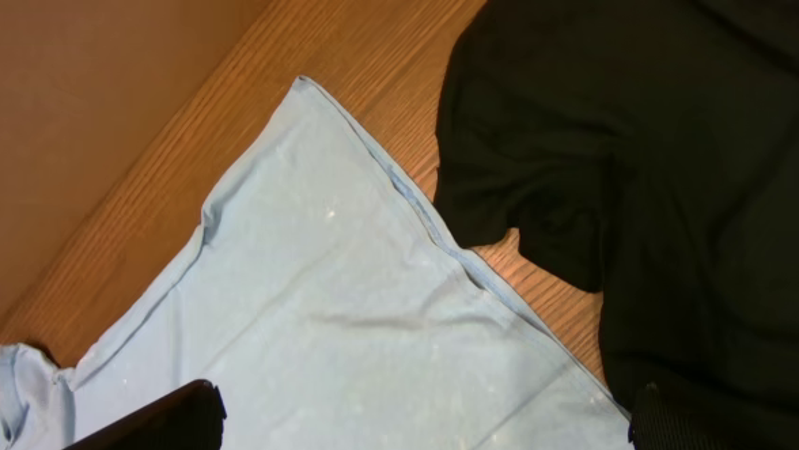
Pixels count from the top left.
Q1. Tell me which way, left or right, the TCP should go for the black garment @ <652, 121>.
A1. right

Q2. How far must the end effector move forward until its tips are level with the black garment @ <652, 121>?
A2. 0.291 meters

